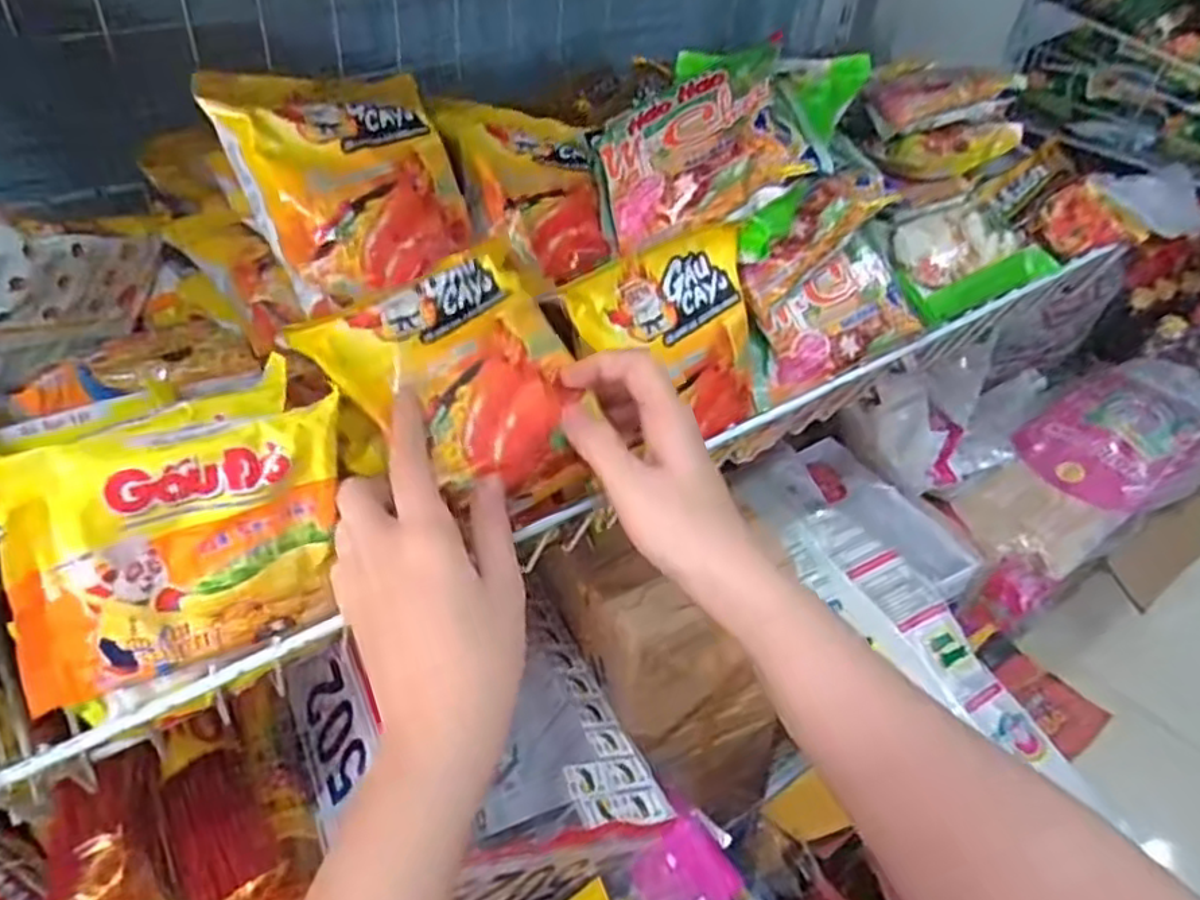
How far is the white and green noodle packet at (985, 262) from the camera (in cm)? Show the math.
Opposite edges: (920, 319), (1054, 257)
Real span ≈ 11.2 cm
Span in the image = √((1054 - 920)² + (319 - 257)²) = 148 px
Focal length ≈ 810 px
Depth = focal length · real span / span in the image = 810 · 11.2 / 148 = 61.3 cm
